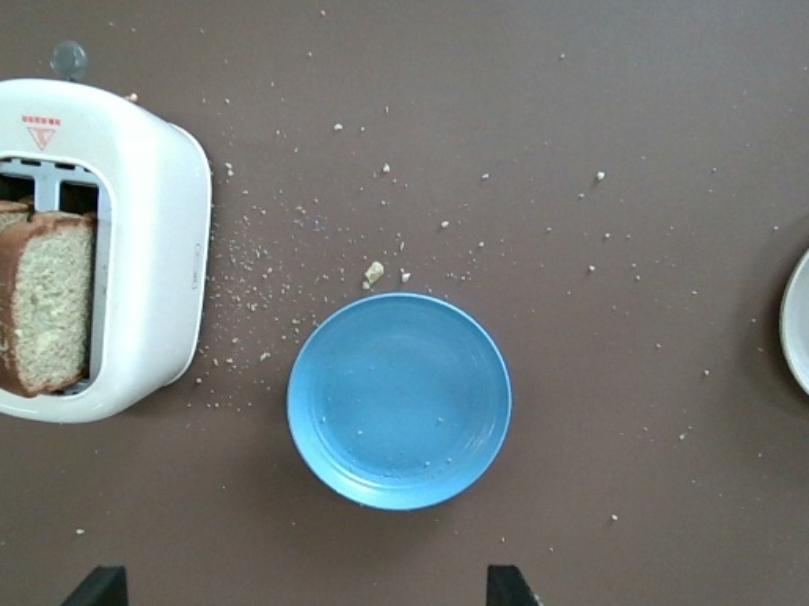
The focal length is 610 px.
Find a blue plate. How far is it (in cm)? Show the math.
Location: (399, 397)
Opposite edges: (288, 401), (511, 401)
Size in the image = 511 - 288 = 223 px
Actual size ≈ 19.7 cm
Distance from the camera = focal length × actual size / size in the image = 610 × 19.7 / 223 = 53.9 cm
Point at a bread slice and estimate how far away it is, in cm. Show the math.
Location: (40, 275)
Opposite edges: (33, 395), (41, 213)
Size in the image = √((41 - 33)² + (395 - 213)²) = 182 px
Actual size ≈ 10.6 cm
Distance from the camera = focal length × actual size / size in the image = 610 × 10.6 / 182 = 35.5 cm
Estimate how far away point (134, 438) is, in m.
0.58
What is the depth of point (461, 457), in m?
0.56
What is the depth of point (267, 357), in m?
0.56
